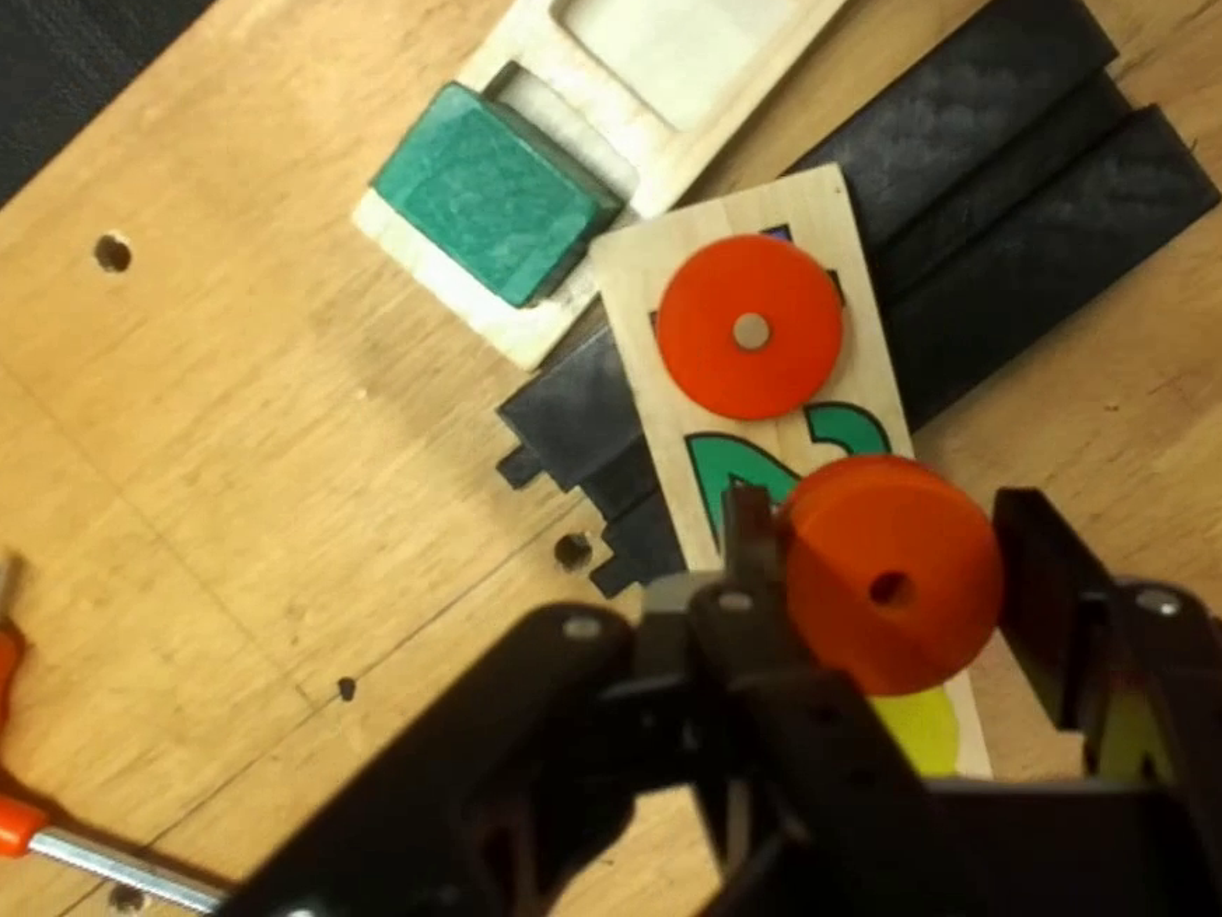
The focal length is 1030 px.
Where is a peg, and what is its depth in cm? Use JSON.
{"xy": [753, 329], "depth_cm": 20.3}
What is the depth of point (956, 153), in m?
0.218
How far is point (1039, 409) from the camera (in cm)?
24.3
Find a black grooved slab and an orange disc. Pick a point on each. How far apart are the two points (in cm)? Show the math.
Black grooved slab: at (1049, 245), depth: about 22.1 cm
Orange disc: at (893, 532), depth: about 15.5 cm
Gap in the image plane: about 7.1 cm
Depth gap = 22.1 - 15.5 = 6.6 cm
Distance = sqrt(gap in the image plane^2 + depth gap^2) = sqrt(7.1^2 + 6.6^2) = 9.7 cm
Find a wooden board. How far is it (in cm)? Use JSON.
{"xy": [868, 371], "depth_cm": 21.3}
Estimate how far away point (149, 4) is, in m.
1.118
